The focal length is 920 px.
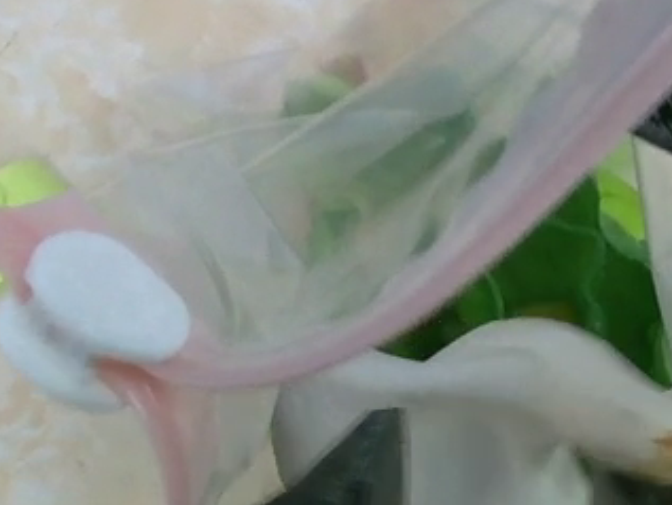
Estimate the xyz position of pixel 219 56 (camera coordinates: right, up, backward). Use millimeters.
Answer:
(-46, 79, -394)

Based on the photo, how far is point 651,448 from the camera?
11.8cm

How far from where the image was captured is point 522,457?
126 mm

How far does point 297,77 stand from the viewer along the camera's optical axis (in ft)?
1.30

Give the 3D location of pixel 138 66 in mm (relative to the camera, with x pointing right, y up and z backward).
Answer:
(-76, 73, -390)

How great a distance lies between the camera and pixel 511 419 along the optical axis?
0.417ft

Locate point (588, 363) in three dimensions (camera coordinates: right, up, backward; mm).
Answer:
(35, -16, -124)

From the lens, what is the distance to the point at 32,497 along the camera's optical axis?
1.125ft

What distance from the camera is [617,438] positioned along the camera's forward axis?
0.12 metres

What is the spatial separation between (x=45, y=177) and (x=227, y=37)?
93 mm

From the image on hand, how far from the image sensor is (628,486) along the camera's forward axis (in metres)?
0.12

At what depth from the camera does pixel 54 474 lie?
1.134 ft

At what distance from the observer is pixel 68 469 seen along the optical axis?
0.35 m
